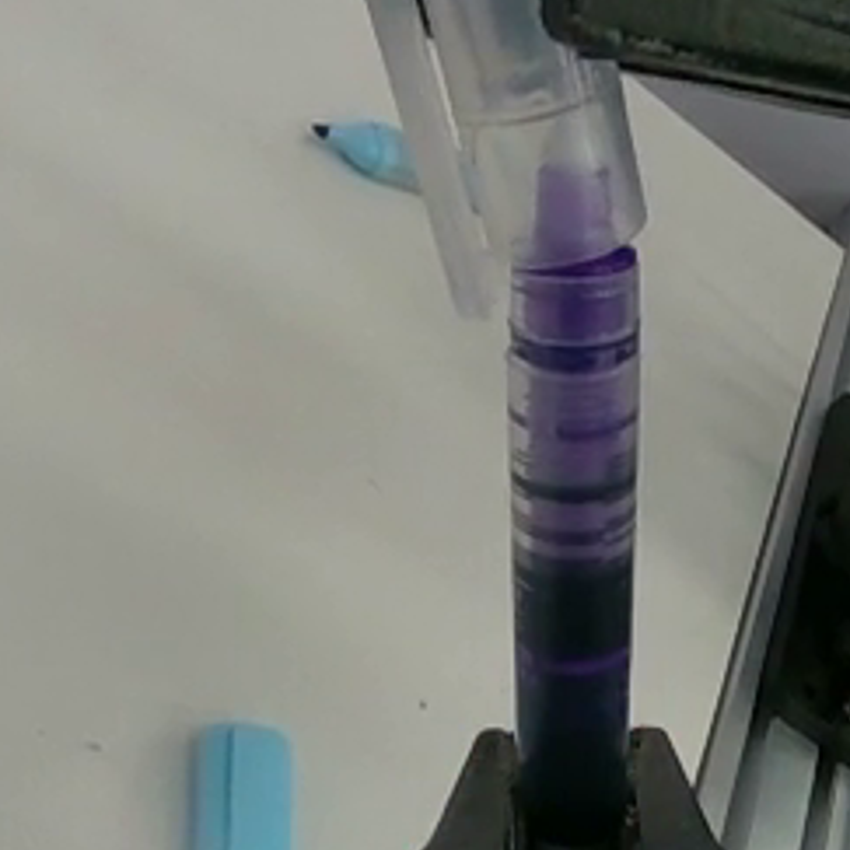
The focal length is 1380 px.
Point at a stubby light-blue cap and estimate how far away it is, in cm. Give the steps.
Position in the image: (246, 806)
Edges: (190, 804), (292, 804)
Size in pixels = 292 - 190 = 102 px
Real size ≈ 2.4 cm
Depth = focal length · real size / size in pixels = 1380 · 2.4 / 102 = 32.5 cm
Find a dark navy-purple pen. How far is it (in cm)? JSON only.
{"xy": [571, 550], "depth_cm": 10.5}
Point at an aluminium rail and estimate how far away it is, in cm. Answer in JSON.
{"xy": [771, 802], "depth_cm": 45.7}
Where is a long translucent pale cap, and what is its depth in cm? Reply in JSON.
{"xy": [456, 40], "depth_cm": 8.9}
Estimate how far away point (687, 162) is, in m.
0.678
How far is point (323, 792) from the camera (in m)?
0.363
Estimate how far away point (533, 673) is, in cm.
11.2
